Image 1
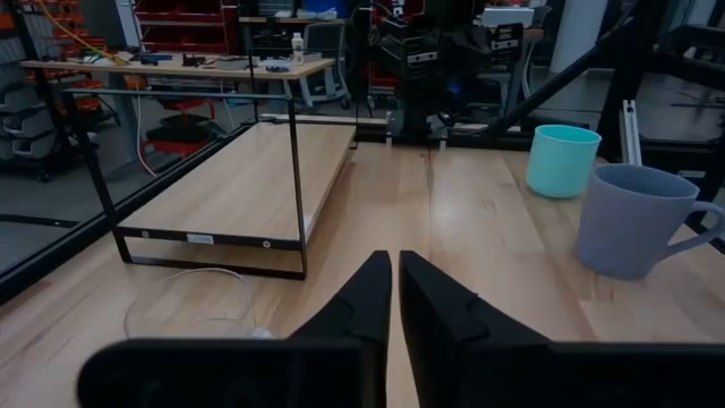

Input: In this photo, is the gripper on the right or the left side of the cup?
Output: left
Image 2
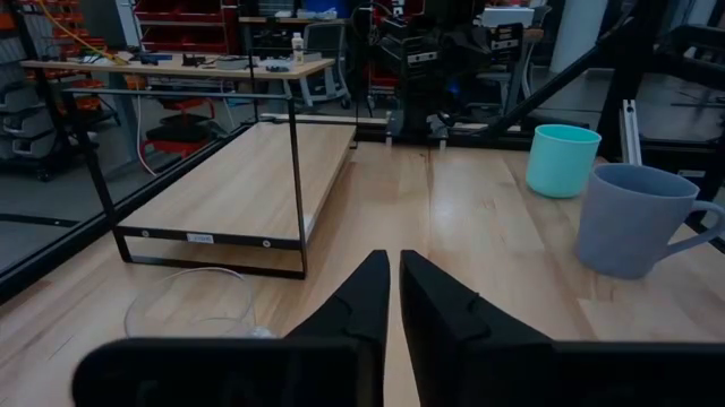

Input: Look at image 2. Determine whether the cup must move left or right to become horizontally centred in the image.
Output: left
